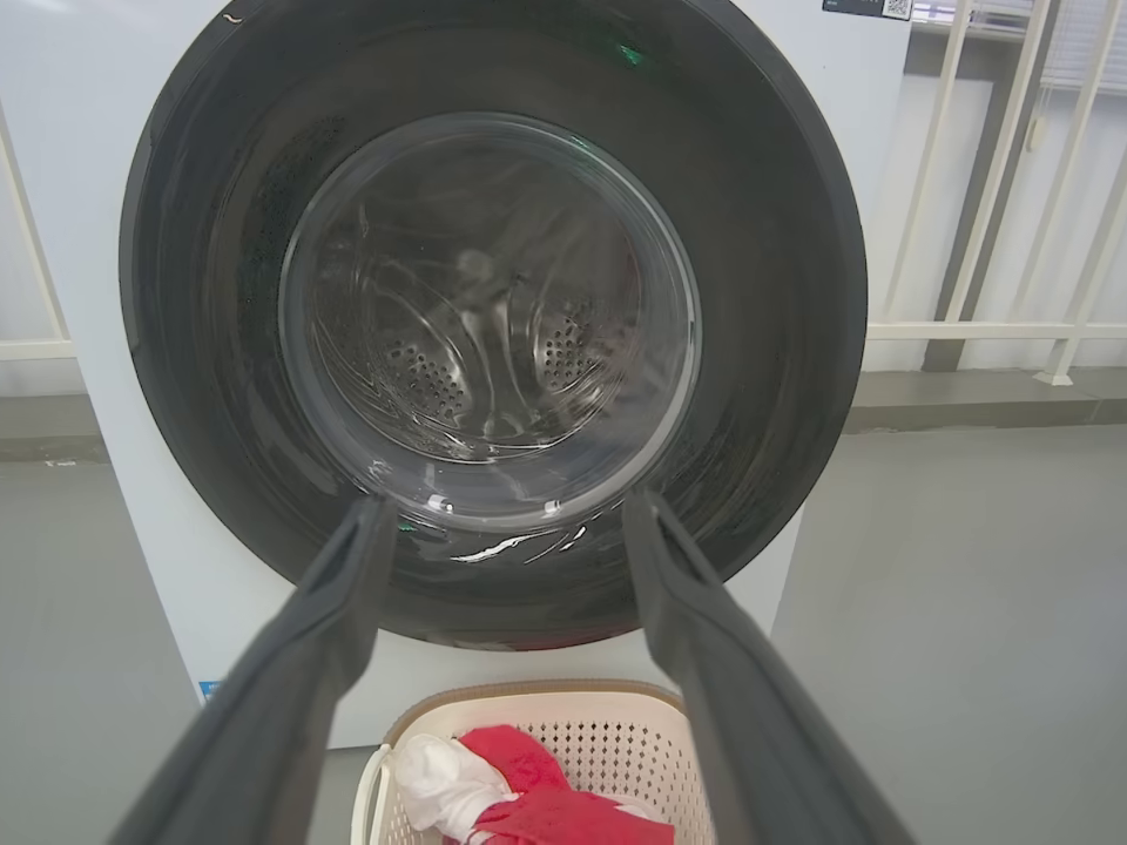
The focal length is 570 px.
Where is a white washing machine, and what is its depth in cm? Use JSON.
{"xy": [452, 230], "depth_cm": 43.2}
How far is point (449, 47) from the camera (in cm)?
33.3
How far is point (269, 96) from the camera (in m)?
0.335
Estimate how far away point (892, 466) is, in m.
1.280
